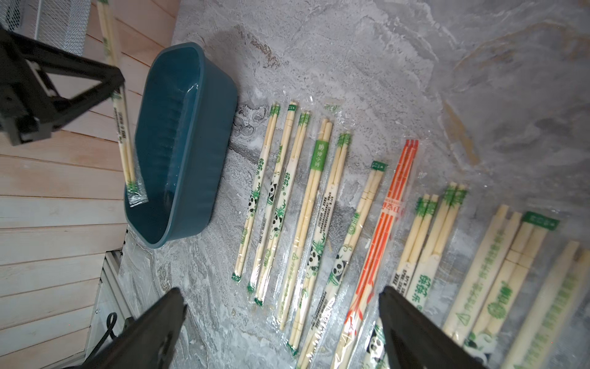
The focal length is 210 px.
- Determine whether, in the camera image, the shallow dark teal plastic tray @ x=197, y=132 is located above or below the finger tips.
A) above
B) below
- A
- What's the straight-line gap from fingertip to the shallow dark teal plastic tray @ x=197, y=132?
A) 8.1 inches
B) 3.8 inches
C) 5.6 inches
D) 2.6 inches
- A
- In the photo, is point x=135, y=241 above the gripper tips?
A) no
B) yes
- B
